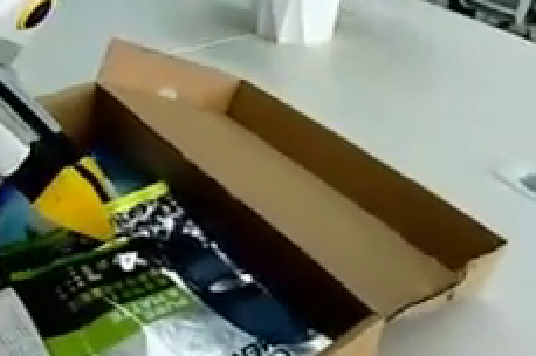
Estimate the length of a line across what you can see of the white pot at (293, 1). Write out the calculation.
Actual size ≈ 13.2 cm
Edges: (253, 2), (337, 8)
Size in pixels = √((337 − 253)² + (8 − 2)²) = 84 px
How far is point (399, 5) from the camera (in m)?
1.058
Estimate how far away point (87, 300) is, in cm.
23.2
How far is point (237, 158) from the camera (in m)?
0.364
